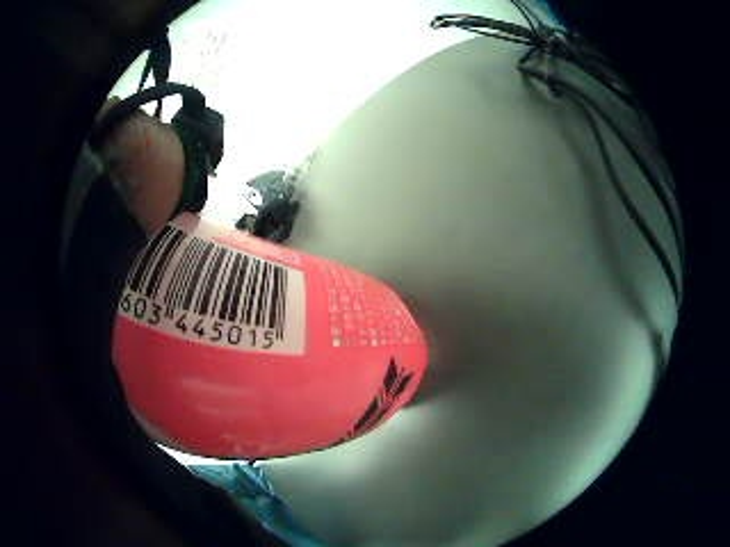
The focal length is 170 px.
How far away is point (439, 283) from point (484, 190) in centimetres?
4.9

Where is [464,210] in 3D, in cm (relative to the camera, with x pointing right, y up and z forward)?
(4.4, 2.5, 7.3)

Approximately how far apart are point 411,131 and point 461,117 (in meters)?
0.046

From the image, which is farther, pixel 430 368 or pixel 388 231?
pixel 388 231

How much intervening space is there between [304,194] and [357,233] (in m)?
0.194

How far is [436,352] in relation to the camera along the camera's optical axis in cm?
6.8

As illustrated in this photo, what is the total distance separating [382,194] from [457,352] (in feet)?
0.369

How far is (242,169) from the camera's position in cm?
41.3

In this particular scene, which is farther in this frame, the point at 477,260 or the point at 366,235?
the point at 366,235

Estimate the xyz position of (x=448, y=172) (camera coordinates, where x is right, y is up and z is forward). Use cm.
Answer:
(4.4, 5.2, 8.5)

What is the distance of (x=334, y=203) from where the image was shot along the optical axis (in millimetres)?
182

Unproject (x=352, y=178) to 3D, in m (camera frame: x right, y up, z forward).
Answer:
(-0.019, 0.089, 0.169)

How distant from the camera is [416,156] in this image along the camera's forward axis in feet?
0.353

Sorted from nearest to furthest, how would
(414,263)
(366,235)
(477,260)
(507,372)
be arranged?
(507,372)
(477,260)
(414,263)
(366,235)

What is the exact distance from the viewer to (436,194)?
0.287 feet

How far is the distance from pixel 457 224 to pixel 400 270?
0.039 metres

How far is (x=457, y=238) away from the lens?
74 mm

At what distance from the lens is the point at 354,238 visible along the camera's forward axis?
136mm

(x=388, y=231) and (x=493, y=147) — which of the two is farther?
(x=388, y=231)

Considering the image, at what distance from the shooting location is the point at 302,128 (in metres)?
0.377

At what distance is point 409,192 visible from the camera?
0.104 m

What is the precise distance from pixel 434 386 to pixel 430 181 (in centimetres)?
10.8

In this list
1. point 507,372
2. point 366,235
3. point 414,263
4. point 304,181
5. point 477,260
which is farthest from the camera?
point 304,181
